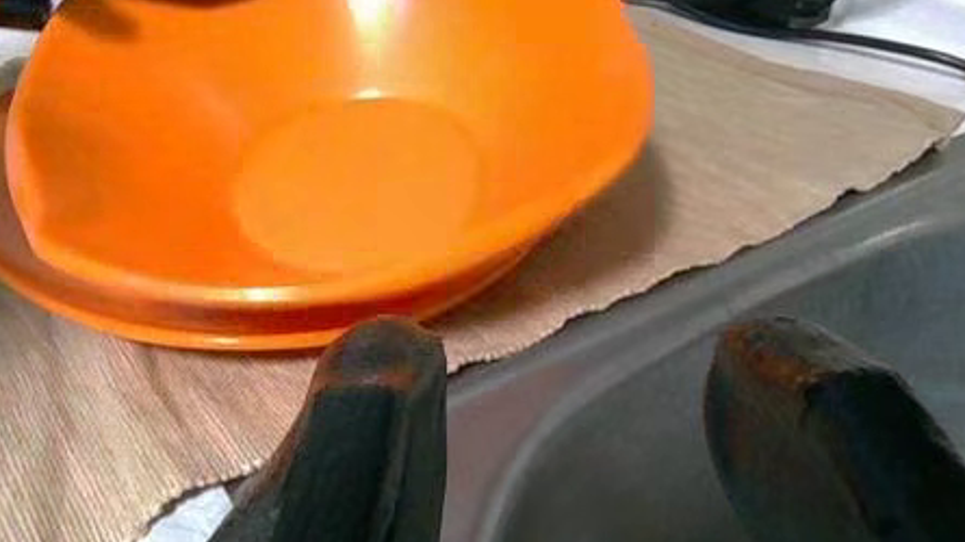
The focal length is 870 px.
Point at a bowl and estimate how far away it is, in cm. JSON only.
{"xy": [343, 94], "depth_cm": 34.9}
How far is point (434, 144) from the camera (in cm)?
32.6
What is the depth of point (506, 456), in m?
0.235
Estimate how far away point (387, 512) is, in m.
0.065
